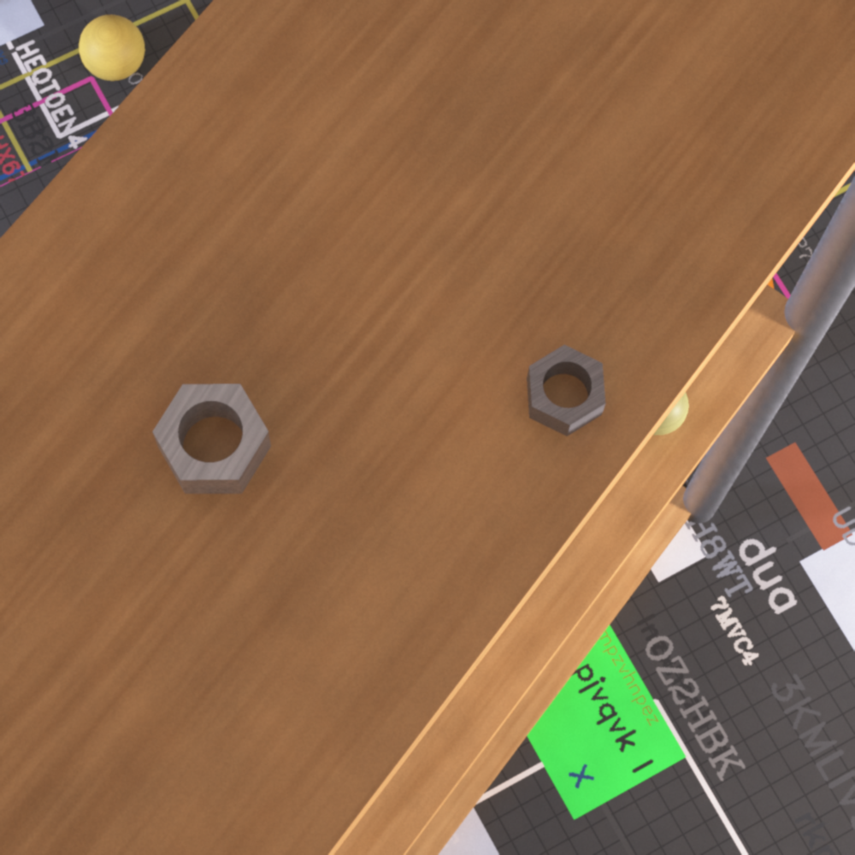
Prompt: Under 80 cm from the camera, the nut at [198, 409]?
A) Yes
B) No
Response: A

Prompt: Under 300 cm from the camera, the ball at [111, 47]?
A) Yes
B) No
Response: A

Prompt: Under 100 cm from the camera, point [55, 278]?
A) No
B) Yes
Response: B

